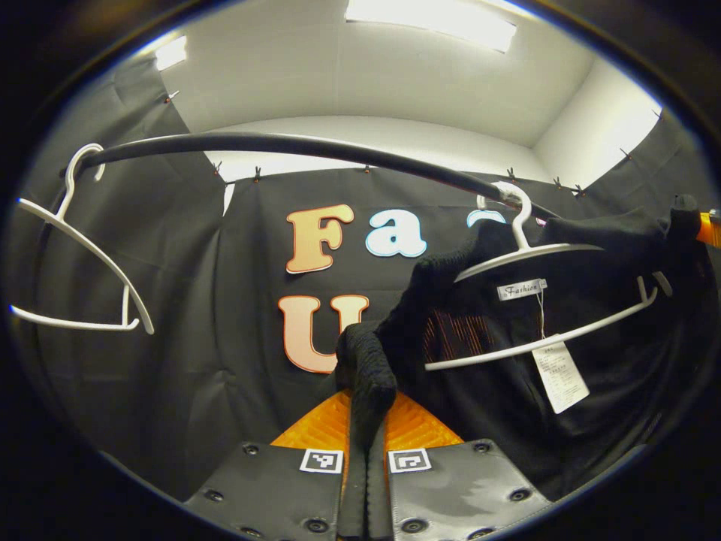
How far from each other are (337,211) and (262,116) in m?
1.479

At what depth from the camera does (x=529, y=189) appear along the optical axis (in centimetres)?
96.2

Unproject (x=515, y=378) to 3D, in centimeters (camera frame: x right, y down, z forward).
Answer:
(12.4, 9.8, 14.5)

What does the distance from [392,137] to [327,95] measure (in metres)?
0.678

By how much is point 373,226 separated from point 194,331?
0.828 meters

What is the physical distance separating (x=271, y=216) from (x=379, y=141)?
1.059 metres

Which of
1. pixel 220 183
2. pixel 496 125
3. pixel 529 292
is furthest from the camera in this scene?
pixel 496 125

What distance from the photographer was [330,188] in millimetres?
1031

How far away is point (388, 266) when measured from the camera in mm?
890

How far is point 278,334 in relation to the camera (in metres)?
0.828

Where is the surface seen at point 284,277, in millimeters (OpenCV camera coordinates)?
(-295, 31, 898)

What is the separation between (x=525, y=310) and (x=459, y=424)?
0.128m

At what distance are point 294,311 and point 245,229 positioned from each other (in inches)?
19.03

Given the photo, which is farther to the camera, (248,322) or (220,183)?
(220,183)

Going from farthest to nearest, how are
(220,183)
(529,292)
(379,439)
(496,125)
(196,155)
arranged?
(496,125), (220,183), (196,155), (529,292), (379,439)

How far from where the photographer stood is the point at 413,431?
0.271 ft

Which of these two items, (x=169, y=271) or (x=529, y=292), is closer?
(x=529, y=292)

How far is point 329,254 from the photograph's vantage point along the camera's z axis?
92.2cm

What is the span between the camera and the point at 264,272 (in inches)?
36.13

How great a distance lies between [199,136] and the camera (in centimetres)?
13.3

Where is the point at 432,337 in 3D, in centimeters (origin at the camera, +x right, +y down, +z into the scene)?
(5.9, 6.2, 18.2)

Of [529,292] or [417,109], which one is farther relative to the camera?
[417,109]

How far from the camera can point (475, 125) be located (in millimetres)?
1607
